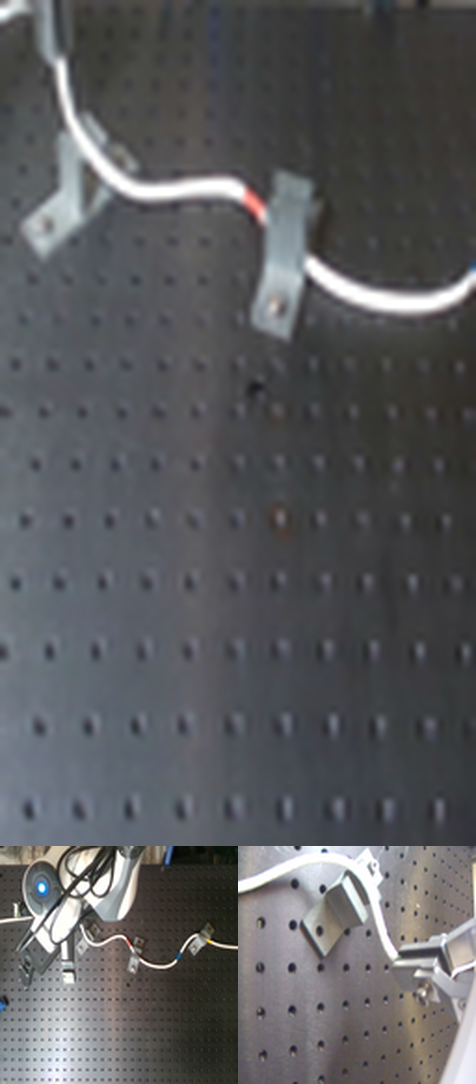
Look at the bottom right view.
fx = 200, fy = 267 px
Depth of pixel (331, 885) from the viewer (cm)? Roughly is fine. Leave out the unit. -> 16
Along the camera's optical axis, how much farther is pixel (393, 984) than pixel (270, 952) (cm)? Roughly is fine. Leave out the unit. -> 8
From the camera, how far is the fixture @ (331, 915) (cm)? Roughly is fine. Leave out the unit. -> 16
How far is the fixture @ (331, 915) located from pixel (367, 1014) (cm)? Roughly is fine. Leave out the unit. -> 8
